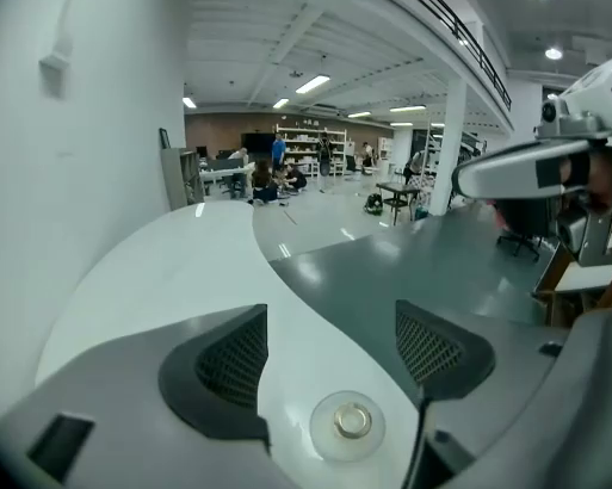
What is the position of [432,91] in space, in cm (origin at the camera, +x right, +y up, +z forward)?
(294.3, 363.6, 272.3)

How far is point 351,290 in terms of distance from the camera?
1.450 m

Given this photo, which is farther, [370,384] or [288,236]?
[288,236]

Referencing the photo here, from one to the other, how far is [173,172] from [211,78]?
12.082 ft

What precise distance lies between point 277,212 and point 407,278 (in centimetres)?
272.8

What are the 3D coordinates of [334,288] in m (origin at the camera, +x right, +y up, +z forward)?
(0.231, -0.365, 1.481)

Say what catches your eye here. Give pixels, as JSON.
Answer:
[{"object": "small clear bottle", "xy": [351, 422]}]

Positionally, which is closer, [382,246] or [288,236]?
[382,246]

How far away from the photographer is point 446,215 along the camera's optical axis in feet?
8.841

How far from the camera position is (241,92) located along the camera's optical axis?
12.651 ft

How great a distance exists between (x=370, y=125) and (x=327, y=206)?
3.460m

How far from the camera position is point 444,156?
7.397 feet

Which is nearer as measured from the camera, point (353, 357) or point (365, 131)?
point (353, 357)

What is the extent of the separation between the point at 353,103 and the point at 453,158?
4.006 meters

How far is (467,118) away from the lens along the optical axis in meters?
3.905

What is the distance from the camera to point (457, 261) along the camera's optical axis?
1.593 m

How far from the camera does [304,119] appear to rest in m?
4.824

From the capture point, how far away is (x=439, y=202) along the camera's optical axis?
8.548 ft
